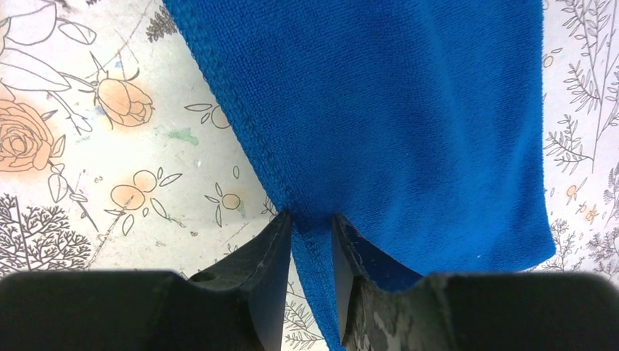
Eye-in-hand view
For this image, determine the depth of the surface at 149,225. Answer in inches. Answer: Depth: 5 in.
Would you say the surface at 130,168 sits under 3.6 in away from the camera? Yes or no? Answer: no
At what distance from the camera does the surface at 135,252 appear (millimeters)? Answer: I'd say 141 mm.
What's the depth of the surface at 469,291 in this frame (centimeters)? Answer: 3 cm from the camera.
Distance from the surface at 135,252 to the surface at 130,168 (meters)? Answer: Roughly 0.04 m.
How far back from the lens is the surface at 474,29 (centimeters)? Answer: 14 cm from the camera.
